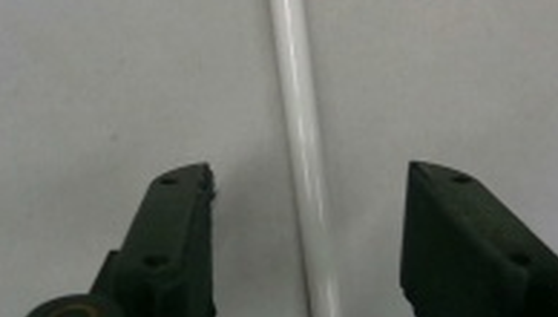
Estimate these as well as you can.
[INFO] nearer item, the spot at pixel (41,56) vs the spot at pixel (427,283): spot at pixel (427,283)
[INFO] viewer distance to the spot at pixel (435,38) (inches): 5.4
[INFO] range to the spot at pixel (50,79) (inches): 4.8
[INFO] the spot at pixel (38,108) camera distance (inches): 4.8
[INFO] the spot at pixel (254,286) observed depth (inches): 5.0
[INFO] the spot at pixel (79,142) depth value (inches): 4.8
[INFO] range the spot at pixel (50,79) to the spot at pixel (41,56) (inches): 0.2
